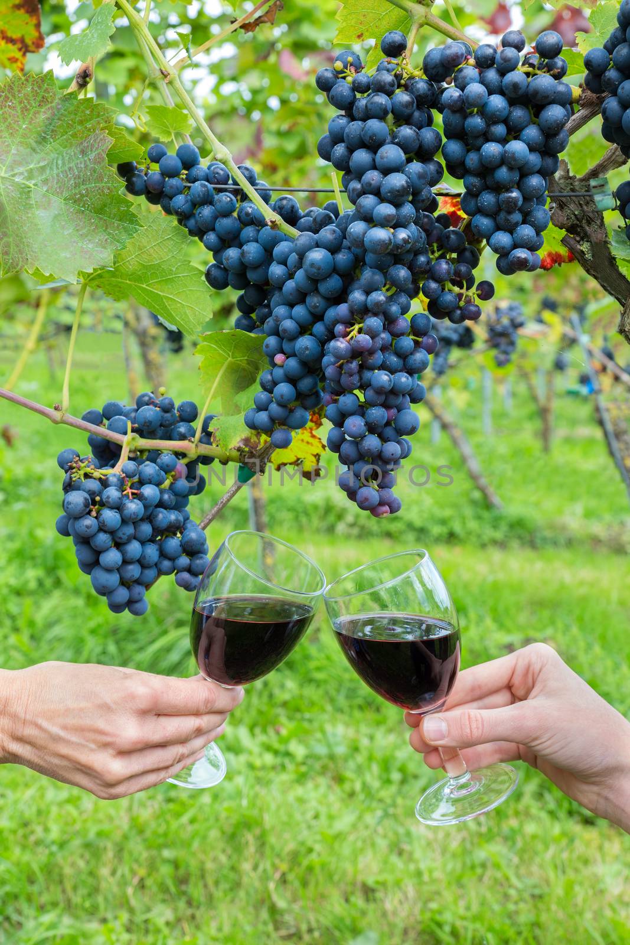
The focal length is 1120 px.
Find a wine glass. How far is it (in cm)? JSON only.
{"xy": [413, 664], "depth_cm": 70.5}
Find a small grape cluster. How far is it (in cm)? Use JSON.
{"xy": [503, 138], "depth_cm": 54.3}
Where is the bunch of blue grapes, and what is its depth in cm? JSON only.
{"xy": [342, 269], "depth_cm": 56.9}
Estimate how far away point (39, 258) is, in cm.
60.3
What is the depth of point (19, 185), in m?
0.609
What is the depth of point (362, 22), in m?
0.616
